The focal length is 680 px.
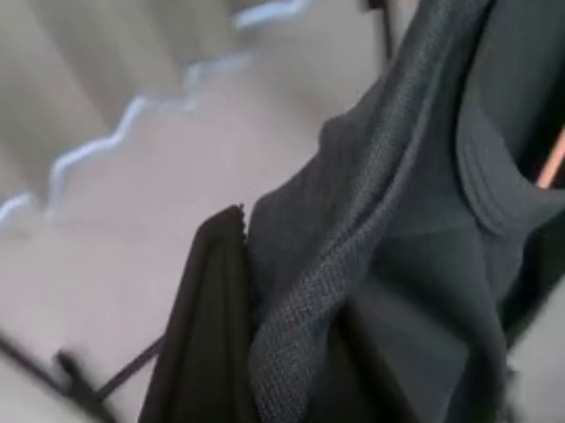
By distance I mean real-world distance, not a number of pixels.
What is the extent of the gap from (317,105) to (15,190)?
0.708 m

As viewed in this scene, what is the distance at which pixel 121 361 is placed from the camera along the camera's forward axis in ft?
4.106

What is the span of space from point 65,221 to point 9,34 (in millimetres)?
422

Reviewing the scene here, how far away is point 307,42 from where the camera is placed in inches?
64.46

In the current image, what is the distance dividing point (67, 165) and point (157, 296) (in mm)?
463

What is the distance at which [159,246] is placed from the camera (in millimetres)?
1391

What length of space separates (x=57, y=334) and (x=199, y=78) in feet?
2.329

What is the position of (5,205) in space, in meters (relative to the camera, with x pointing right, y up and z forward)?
(-0.647, 0.014, 1.514)

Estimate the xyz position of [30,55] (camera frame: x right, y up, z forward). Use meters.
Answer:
(-0.516, 0.320, 1.347)

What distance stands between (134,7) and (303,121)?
0.433 m

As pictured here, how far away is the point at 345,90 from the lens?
1.519 metres

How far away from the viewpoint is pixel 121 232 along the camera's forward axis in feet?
4.699

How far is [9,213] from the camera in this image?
1.520 meters

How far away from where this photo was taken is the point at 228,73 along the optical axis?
1.643 meters

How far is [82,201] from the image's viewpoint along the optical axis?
1503mm

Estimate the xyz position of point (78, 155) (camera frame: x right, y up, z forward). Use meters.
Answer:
(-0.489, 0.134, 1.580)

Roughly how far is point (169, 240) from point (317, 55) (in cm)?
56.6

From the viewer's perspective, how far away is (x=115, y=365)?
1248 millimetres
